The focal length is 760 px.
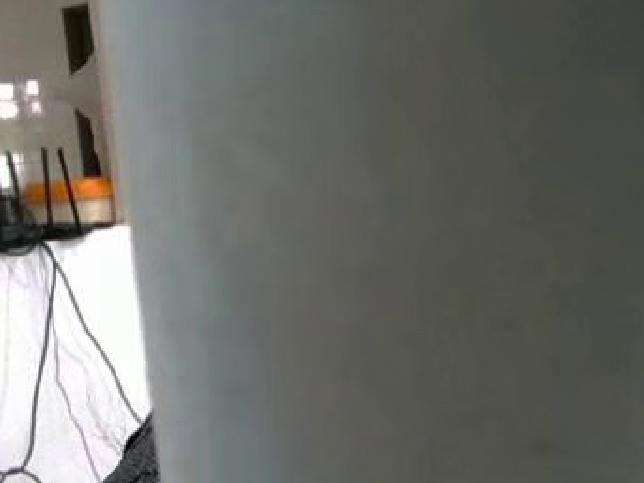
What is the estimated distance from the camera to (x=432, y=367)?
0.145ft

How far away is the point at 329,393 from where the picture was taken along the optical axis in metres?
0.046

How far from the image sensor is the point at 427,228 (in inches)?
1.64

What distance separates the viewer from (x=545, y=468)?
0.046 m

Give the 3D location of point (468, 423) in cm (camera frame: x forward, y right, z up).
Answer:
(4.5, 0.9, -1.1)

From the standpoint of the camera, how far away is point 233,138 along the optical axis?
43 mm

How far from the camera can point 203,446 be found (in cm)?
5.2

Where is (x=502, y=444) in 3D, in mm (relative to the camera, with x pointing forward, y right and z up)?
(45, 11, -12)

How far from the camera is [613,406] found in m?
0.044

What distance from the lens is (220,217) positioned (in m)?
0.045

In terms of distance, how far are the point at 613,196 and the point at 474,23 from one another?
12mm

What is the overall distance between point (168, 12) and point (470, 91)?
0.017 meters

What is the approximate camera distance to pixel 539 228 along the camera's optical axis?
1.61 inches

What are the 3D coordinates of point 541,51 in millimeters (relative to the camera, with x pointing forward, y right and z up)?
(39, 11, 9)

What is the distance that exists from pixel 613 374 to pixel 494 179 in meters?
0.013
